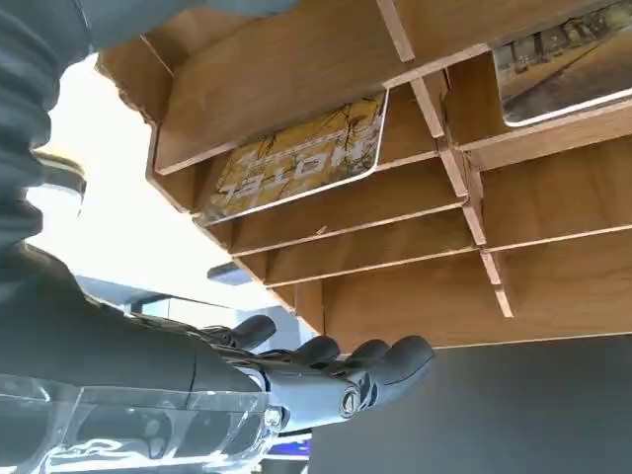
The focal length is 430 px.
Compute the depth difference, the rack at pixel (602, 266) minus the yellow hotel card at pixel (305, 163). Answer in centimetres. ~7.2 cm
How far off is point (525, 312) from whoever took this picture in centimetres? ~19.1 cm
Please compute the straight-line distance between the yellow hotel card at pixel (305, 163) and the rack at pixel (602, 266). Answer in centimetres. ~15.1 cm
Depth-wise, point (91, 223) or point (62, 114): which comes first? point (62, 114)
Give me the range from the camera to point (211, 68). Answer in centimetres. ~16.1 cm
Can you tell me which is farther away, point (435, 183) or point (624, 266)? point (624, 266)
